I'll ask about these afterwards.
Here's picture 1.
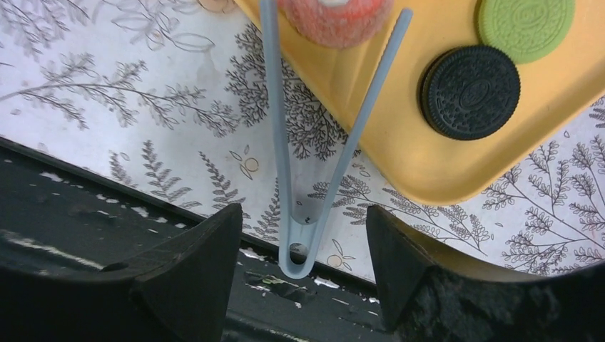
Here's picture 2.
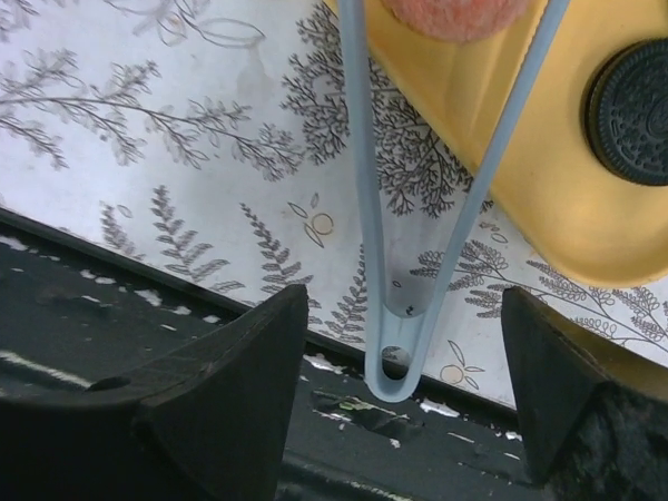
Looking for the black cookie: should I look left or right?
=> right
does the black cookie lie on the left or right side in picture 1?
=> right
